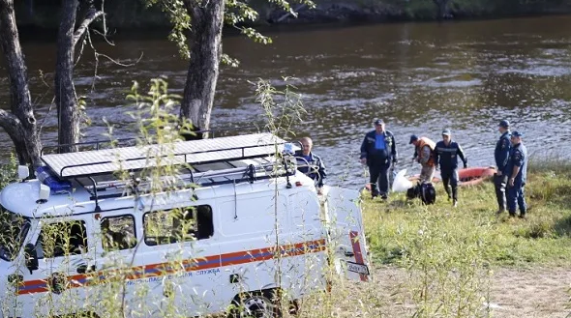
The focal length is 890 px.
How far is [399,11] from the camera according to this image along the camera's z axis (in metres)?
50.9

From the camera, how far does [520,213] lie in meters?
15.3

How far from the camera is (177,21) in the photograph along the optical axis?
18.0 metres

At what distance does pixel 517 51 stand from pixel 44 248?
3267 centimetres

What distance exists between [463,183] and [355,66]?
17.3 m

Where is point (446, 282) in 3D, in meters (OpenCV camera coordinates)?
(1.12, 0.87, 6.17)

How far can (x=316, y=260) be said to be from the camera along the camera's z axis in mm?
6103

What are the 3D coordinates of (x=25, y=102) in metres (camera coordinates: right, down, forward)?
(-4.69, -1.02, 16.59)

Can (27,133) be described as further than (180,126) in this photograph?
Yes

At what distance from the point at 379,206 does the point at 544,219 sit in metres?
3.07

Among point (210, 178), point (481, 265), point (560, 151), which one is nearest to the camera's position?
point (481, 265)

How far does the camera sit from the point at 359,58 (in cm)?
3764

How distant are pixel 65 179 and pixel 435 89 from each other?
2283cm

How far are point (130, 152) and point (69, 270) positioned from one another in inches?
52.4

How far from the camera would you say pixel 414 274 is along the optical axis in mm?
10802

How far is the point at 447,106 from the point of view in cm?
2852

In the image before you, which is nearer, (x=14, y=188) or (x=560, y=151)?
(x=14, y=188)

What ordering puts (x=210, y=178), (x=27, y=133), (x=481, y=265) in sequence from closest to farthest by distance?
1. (x=481, y=265)
2. (x=210, y=178)
3. (x=27, y=133)

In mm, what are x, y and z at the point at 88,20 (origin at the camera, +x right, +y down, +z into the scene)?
(-3712, -2619, 17258)

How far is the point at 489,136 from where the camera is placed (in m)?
24.9

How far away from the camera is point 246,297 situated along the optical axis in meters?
9.84

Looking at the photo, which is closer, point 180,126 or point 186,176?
point 180,126

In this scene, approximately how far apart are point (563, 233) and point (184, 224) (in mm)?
10553
